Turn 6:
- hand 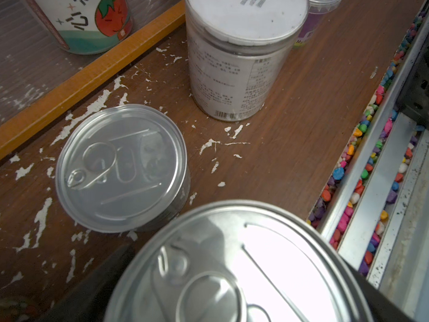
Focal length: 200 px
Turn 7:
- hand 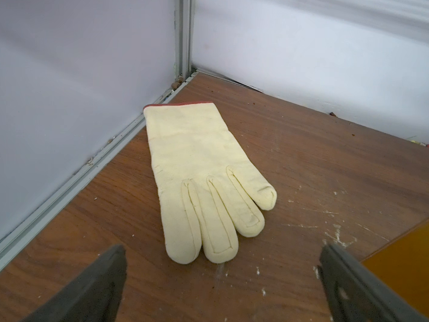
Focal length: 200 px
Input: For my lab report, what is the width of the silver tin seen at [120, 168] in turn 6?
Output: To fit around the silver tin seen at [120, 168] in turn 6, the fingers should spread 7.5 cm.
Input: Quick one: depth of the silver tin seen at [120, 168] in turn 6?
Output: The range from the camera to the silver tin seen at [120, 168] in turn 6 is 12.4 cm.
